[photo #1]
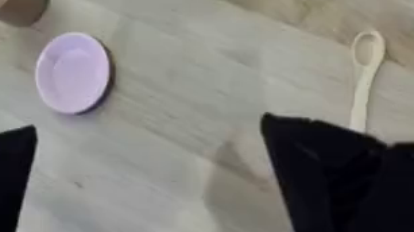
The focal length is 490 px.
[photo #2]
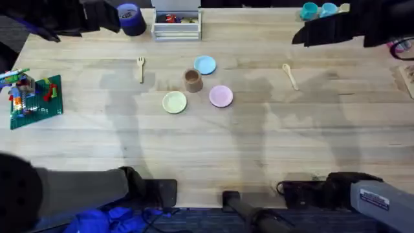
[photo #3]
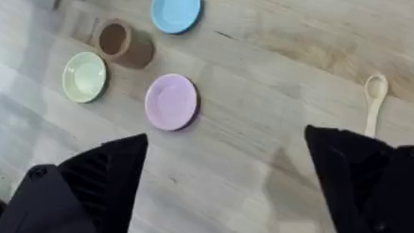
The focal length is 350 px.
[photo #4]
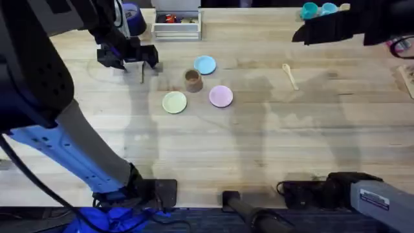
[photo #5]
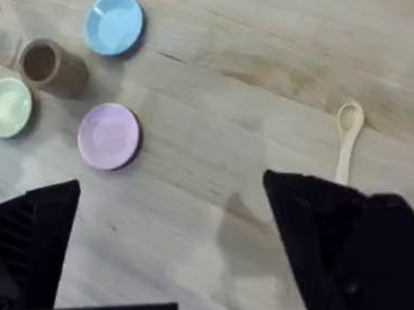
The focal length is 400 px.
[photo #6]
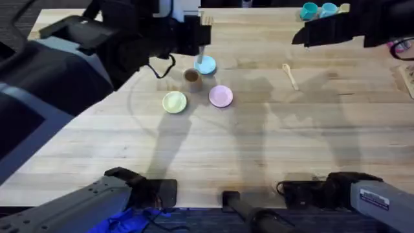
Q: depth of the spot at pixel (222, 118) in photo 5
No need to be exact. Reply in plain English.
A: The depth of the spot at pixel (222, 118) in photo 5 is 45 cm.
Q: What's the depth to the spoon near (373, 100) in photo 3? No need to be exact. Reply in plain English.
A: Measured from the camera, the spoon near (373, 100) in photo 3 is 39 cm away.
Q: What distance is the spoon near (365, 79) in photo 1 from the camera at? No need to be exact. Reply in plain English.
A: The estimated depth of the spoon near (365, 79) in photo 1 from the camera is 41 cm.
